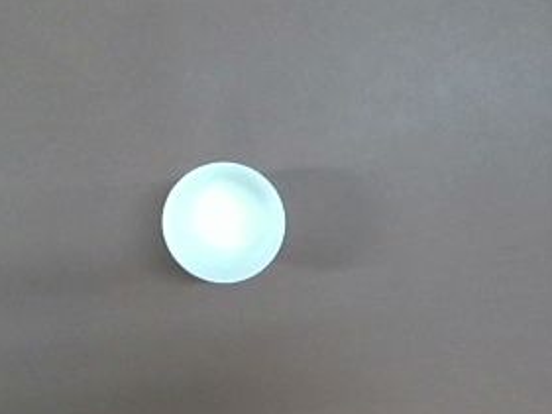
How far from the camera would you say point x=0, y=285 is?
approximately 57.7 cm
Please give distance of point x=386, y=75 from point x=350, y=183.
approximately 8.0 cm
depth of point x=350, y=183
approximately 56.2 cm
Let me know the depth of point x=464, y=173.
approximately 55.7 cm
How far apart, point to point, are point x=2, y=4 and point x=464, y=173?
approximately 34.5 cm
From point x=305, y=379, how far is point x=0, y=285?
approximately 23.6 cm
